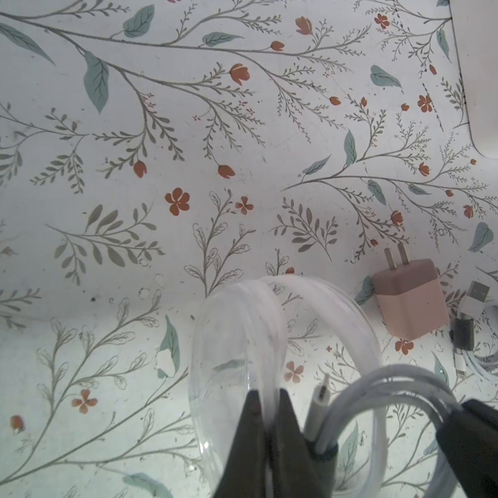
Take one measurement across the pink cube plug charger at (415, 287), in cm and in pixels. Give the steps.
Physical size: about 4.5 cm
Opposite edges: (377, 301), (439, 280)
Apparent size = sqrt((439 - 377)^2 + (301 - 280)^2) = 65 px
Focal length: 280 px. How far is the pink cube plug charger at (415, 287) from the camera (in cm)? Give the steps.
Depth = focal length * physical size / apparent size = 280 * 4.5 / 65 = 19.4 cm
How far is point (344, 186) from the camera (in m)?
0.214
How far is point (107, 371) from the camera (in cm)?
16.2
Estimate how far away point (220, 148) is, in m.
0.195
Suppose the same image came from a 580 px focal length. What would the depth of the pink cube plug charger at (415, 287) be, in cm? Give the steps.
Depth = focal length * physical size / apparent size = 580 * 4.5 / 65 = 40.2 cm
